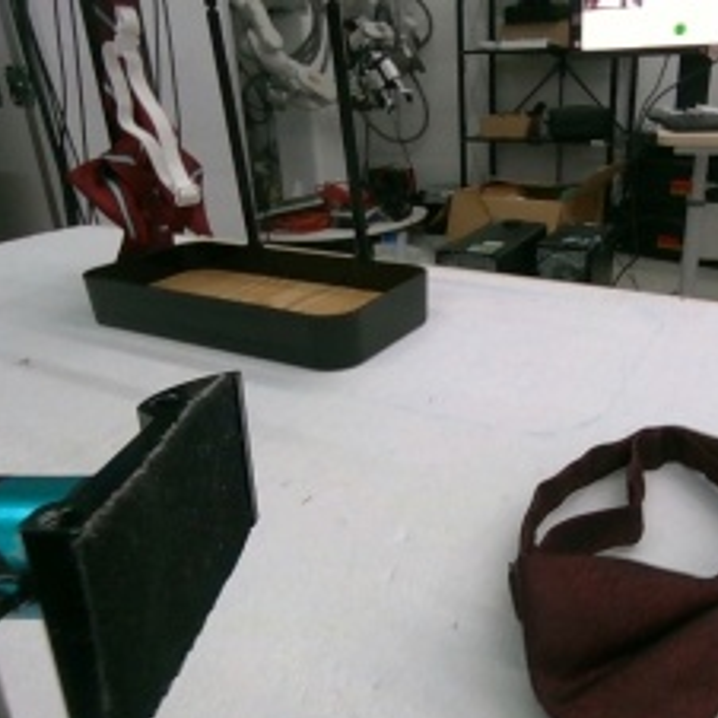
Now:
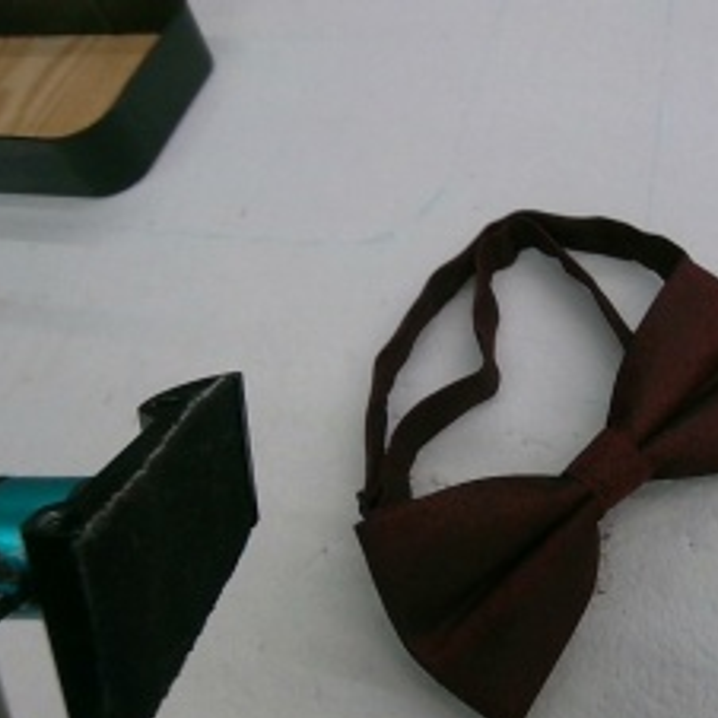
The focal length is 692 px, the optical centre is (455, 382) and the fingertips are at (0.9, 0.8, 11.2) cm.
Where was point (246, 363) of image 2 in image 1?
[412, 488]
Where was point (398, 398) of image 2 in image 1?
[554, 517]
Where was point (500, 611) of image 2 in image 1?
[638, 677]
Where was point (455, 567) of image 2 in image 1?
[602, 620]
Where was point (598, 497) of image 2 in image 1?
out of view
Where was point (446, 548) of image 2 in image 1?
[597, 599]
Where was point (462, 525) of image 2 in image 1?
[615, 583]
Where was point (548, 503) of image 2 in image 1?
[698, 586]
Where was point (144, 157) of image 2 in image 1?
[361, 354]
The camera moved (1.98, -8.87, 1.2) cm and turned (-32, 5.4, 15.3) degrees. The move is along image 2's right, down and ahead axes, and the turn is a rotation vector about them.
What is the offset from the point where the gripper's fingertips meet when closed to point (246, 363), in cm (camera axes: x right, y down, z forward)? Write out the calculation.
In image 1: (412, 488)
Lens distortion: small
Without the rotation = (412, 488) rotated by (32, -5.4, -15.3) degrees = (316, 106)
Disparity in y = 106 - 363 = -257 px
Pixels from centre = 106 - 382 = -276 px
Depth = (focal length * move down - pixels from centre * move ahead) / disparity = (692 * (-8.87) - (-276) * 1.2) / (-257) = (-6138.04 - (-331.2)) / (-257) = -5806.84 / (-257) = 22.6 cm
Right of the camera = (x - centre x) * depth / focal length = (246 - 455) * 22.6 / 692 = -6.8 cm
Down from the camera = (y - centre y) * depth / focal length = (363 - 382) * 22.6 / 692 = -0.6 cm
Offset = (right, down, depth) - fingertips = (-6.8, -0.6, 22.6) - (0.9, 0.8, 11.2) = (-7.7, -1.4, 11.4) cm
If I closed now, would that point be between the fingertips? no
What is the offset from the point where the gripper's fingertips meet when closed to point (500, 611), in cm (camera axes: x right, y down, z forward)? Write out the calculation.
In image 1: (638, 677)
Lens distortion: small
Without the rotation = (638, 677) rotated by (32, -5.4, -15.3) degrees = (577, 230)
Disparity in y = 230 - 611 = -381 px
Pixels from centre = 230 - 382 = -152 px
Depth = (focal length * move down - pixels from centre * move ahead) / disparity = (692 * (-8.87) - (-152) * 1.2) / (-381) = (-6138.04 - (-182.4)) / (-381) = -5955.64 / (-381) = 15.6 cm
Right of the camera = (x - centre x) * depth / focal length = (500 - 455) * 15.6 / 692 = 1.0 cm
Down from the camera = (y - centre y) * depth / focal length = (611 - 382) * 15.6 / 692 = 5.2 cm
Offset = (right, down, depth) - fingertips = (1.0, 5.2, 15.6) - (0.9, 0.8, 11.2) = (0.1, 4.4, 4.4) cm
If I closed now, would that point be between the fingertips? no
